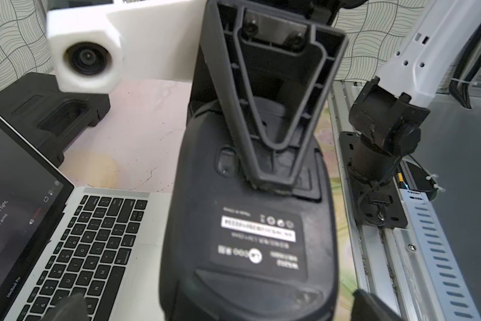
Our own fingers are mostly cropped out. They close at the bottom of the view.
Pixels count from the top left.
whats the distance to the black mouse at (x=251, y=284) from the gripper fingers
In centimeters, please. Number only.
2.6
